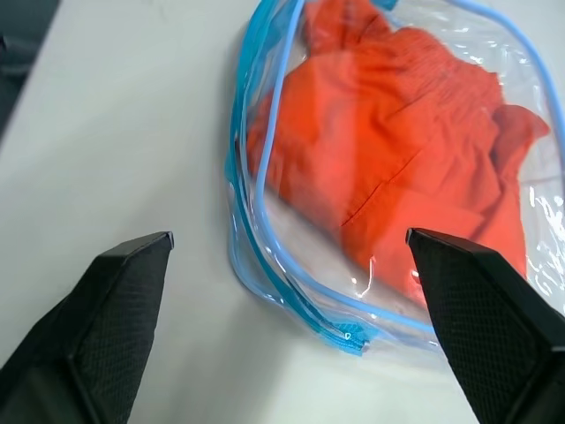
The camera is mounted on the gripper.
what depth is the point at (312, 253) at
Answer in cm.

17.3 centimetres

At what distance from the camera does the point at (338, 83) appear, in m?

0.191 metres

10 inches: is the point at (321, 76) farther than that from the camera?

No

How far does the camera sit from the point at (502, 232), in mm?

193 millimetres

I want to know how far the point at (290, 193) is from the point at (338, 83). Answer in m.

0.069 metres

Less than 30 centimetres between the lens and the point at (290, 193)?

Yes

